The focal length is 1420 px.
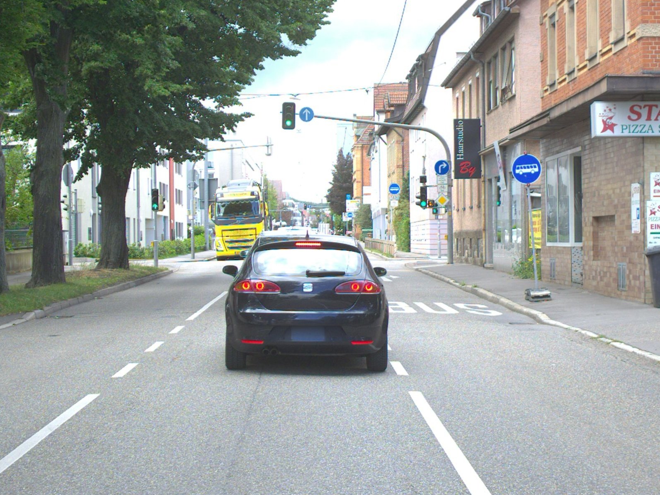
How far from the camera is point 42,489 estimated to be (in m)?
8.40

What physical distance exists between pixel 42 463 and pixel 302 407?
304 cm

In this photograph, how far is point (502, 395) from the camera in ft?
43.7

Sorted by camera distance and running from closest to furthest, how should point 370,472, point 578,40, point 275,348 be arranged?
point 370,472, point 275,348, point 578,40

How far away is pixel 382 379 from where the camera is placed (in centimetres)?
1442

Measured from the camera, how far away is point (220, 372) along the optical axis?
14.9 metres

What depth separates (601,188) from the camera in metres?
30.0

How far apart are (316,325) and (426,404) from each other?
2049mm

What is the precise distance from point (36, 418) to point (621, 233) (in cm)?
1910

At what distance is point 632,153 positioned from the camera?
88.6 feet

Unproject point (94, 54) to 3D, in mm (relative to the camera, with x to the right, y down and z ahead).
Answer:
(-6494, -5279, 39084)

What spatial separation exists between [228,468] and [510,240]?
1454 inches

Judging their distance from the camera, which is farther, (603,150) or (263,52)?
(263,52)

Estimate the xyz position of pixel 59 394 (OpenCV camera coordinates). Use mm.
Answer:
(-2540, 1370, 13311)

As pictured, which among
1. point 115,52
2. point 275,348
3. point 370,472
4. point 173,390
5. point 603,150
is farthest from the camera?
point 115,52

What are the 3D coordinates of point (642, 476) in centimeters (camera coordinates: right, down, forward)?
(200, 146, 910)

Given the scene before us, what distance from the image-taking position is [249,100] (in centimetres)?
4849

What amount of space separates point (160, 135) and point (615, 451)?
33.5 m

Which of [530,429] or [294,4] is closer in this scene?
[530,429]

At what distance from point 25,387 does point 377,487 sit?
6575 millimetres

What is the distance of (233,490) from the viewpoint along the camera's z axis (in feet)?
26.6

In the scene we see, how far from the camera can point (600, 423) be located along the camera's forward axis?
11.5 meters

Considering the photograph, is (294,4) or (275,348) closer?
(275,348)
